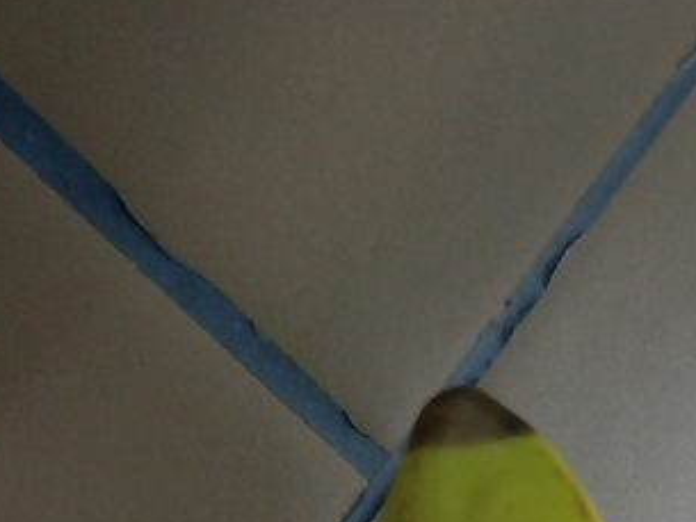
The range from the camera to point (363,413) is 30.0 centimetres.
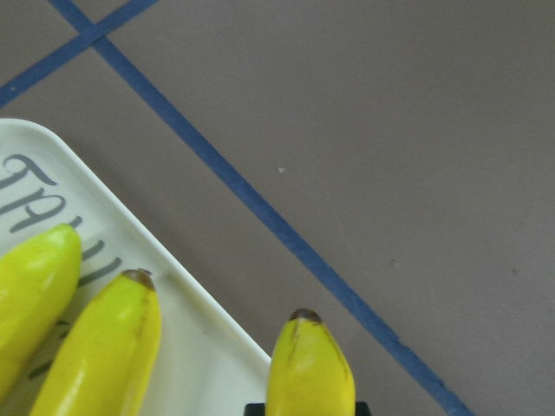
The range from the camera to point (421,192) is 23.2 centimetres.
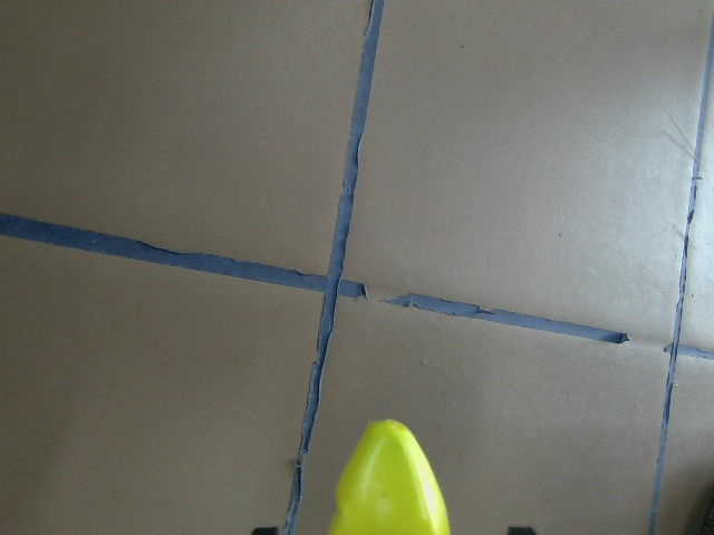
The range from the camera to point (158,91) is 27.0 centimetres.
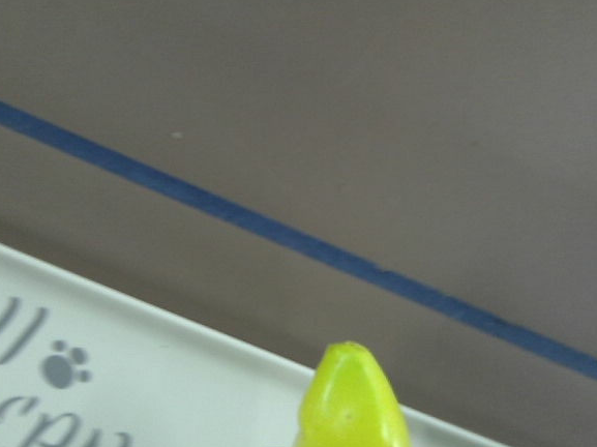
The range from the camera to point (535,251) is 21.6 centimetres.
